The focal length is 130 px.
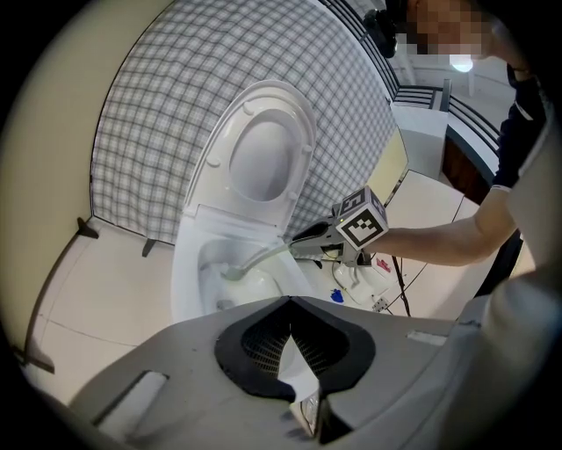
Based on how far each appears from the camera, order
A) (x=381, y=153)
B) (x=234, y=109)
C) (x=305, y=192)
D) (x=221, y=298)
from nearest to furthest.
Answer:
(x=234, y=109), (x=221, y=298), (x=305, y=192), (x=381, y=153)

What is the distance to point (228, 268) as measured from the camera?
44.3 centimetres

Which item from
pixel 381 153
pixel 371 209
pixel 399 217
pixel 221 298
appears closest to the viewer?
pixel 371 209

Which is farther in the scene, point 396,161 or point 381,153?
point 396,161

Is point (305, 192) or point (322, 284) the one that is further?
point (322, 284)

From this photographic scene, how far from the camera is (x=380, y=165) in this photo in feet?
3.520

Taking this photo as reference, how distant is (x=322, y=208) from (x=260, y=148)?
73.2cm

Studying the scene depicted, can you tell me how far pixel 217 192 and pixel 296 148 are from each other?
321mm

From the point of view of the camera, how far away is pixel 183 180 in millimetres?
533

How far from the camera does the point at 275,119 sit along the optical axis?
393mm

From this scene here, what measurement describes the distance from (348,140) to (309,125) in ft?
1.828

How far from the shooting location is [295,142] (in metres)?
0.446

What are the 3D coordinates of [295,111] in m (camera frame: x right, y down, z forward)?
(0.044, -0.392, 0.371)

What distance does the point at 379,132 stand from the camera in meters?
0.857

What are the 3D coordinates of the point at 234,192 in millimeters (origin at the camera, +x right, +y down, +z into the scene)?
(-148, -102, 394)

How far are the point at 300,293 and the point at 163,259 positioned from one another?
758 mm

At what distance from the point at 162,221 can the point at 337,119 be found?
118.5cm

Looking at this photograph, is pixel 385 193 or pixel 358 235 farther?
pixel 385 193

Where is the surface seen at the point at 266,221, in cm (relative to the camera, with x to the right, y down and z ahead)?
(-6.1, -1.4, 50.5)

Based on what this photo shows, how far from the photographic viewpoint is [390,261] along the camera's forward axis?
1.378 m

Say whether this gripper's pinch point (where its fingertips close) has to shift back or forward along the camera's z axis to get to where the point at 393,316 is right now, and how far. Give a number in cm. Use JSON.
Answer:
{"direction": "back", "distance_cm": 5.5}

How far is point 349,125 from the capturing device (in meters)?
0.720

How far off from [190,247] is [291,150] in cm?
45.8

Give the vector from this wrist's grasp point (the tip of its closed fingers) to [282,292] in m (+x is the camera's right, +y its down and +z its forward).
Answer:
(-0.009, 0.160, 0.288)

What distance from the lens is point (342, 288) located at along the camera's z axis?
1243mm

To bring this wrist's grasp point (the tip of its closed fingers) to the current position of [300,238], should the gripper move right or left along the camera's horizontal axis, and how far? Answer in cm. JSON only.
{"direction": "right", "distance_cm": 3.5}

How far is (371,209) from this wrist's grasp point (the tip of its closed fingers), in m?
0.158
